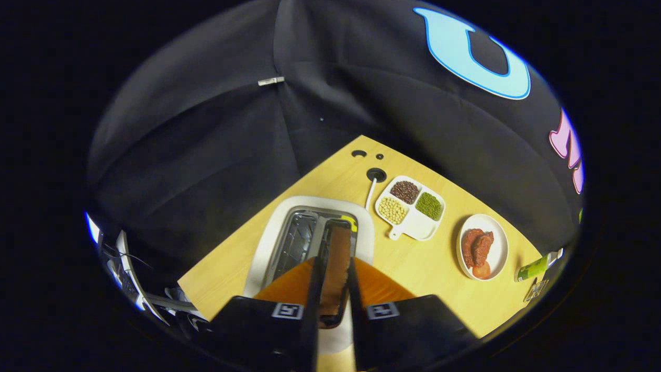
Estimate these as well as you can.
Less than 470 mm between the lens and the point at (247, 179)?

No

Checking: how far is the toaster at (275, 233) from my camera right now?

183 mm

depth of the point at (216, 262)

293 mm

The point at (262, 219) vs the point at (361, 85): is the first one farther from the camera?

No

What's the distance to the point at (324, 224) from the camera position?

191 mm

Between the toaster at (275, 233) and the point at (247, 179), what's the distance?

651 mm

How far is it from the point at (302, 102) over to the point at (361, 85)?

303 mm

